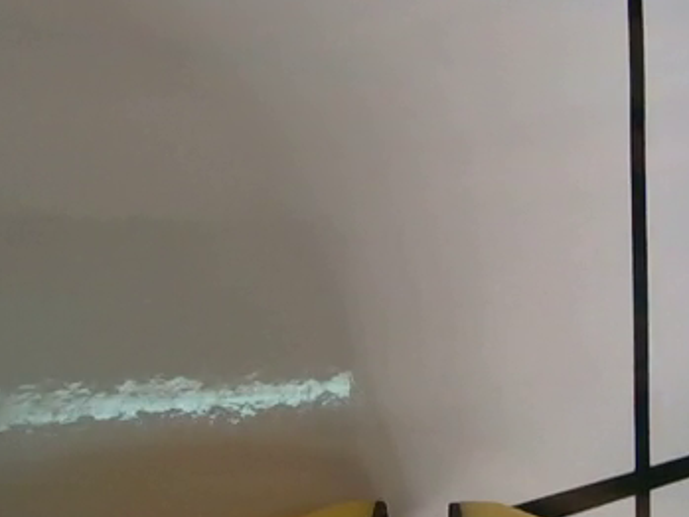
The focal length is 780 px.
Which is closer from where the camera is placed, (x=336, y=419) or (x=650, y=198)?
(x=336, y=419)

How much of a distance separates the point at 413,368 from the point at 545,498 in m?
0.03

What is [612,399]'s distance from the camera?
122 millimetres

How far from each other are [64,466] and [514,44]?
0.08 meters

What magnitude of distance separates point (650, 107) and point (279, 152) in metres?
0.07

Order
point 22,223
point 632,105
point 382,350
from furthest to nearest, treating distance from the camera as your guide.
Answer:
point 632,105, point 382,350, point 22,223

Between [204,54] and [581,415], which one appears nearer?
[204,54]

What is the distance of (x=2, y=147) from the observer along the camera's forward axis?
76 millimetres

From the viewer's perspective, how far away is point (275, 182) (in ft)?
0.30

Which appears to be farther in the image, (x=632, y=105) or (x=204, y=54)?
(x=632, y=105)

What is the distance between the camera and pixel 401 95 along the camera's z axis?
0.10 meters

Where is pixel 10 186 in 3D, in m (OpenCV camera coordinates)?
(-0.031, -0.007, 0.076)

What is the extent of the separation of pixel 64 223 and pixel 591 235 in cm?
7.7

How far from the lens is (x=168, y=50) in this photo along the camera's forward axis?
8.4cm

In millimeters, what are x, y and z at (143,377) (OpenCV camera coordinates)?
(-21, 12, 83)

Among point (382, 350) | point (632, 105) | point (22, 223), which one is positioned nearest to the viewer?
point (22, 223)

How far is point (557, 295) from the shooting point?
0.12 m

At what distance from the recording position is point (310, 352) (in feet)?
0.30

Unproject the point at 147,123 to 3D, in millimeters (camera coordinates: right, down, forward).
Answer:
(-20, -14, 83)

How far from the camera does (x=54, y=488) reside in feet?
0.26

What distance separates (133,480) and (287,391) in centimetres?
1.9

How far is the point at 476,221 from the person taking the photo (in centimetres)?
10.7

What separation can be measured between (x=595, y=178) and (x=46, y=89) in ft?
0.26
